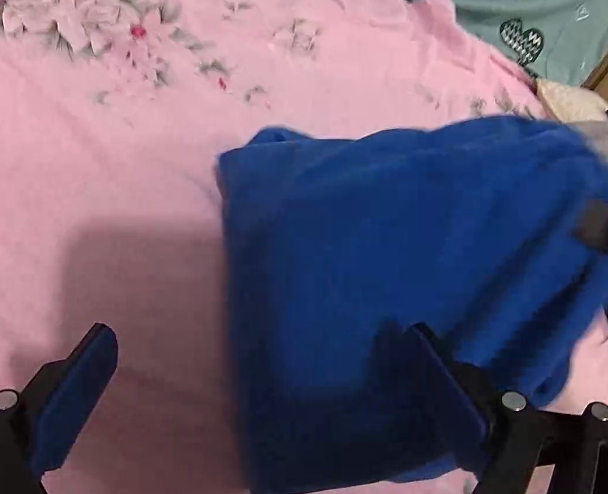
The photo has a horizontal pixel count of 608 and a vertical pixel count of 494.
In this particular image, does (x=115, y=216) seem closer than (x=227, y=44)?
Yes

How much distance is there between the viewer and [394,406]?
4.25 inches

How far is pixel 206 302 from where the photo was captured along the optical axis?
17.8cm

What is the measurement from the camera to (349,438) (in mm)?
107

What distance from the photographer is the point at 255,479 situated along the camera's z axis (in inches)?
4.81

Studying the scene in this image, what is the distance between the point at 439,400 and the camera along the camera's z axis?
9.0 centimetres

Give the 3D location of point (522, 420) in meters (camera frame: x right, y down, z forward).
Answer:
(0.052, 0.040, 0.065)

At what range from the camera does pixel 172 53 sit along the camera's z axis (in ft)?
0.813

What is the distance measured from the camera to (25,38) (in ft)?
0.634

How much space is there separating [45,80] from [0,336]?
18.5cm

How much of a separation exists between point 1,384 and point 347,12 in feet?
1.622

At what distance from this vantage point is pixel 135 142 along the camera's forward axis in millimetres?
203

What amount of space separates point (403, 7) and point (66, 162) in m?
0.502

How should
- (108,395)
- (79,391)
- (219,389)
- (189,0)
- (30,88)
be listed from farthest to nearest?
(189,0) > (30,88) > (219,389) > (108,395) > (79,391)

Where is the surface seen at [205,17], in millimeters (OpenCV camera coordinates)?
(-86, -213, 275)

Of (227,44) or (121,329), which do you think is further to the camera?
(227,44)

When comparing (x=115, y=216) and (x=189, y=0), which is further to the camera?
(x=189, y=0)

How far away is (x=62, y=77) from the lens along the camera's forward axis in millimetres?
197

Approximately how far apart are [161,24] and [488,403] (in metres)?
0.340

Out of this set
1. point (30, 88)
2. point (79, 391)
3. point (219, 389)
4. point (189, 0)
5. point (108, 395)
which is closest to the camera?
point (79, 391)

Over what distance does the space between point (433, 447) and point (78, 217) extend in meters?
0.196

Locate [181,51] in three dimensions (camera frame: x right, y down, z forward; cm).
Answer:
(-9.7, -16.2, 25.3)

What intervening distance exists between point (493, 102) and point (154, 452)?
0.590 metres
